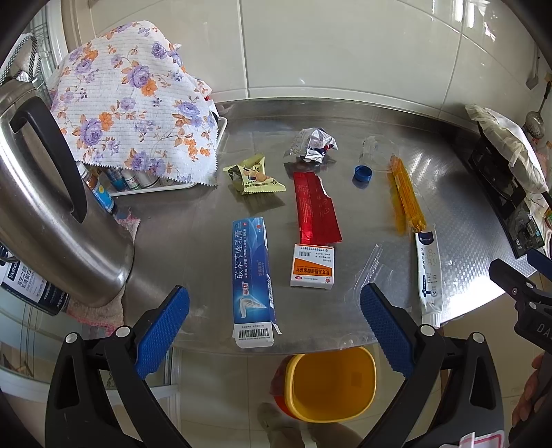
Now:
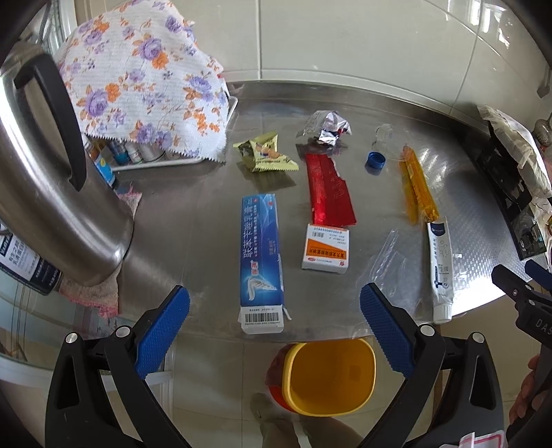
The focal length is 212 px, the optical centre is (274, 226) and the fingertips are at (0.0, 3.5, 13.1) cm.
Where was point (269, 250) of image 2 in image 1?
[258, 271]
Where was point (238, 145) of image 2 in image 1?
[228, 169]
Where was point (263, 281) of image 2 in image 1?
[254, 300]
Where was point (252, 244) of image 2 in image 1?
[243, 266]
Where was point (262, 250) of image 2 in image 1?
[251, 272]
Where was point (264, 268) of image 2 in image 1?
[254, 289]
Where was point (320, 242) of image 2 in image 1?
[306, 261]
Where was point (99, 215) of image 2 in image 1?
[100, 242]
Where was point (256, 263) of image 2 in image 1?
[247, 284]
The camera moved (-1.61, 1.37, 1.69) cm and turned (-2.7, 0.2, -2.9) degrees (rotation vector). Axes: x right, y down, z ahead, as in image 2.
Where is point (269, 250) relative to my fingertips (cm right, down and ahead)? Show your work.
Match in image 1: (258, 271)
Lens distortion: small
Corrected for the turn = (258, 271) rotated by (2.7, -0.2, 2.9) degrees = (255, 260)
Disparity in x = 255 − 269 = -14 px
Pixels from centre = 255 − 274 = -19 px
Depth = (focal length × move right − pixels from centre × move ahead) / disparity = (212 × (-1.61) − (-19) × 1.69) / (-14) = (-341.32 − (-32.11)) / (-14) = -309.21 / (-14) = 22.1 cm
Right of the camera = (x − centre x) × depth / focal length = (269 − 274) × 22.1 / 212 = -0.5 cm
Down from the camera = (y − centre y) × depth / focal length = (250 − 226) × 22.1 / 212 = 2.5 cm
Offset = (right, down, depth) − fingertips = (-0.5, 2.5, 22.1) − (0.0, 3.5, 13.1) = (-0.5, -1.0, 9.0) cm
Between the fingers? no
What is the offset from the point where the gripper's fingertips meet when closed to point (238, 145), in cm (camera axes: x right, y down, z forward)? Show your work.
Match in image 1: (228, 169)
Lens distortion: too large to triangulate
Depth ≈ 32.5 cm
Right of the camera ≈ -5.9 cm
Down from the camera ≈ -13.2 cm
Offset = (right, down, depth) − fingertips = (-5.9, -13.2, 32.5) − (0.0, 3.5, 13.1) = (-5.9, -16.7, 19.4) cm
Between the fingers? no
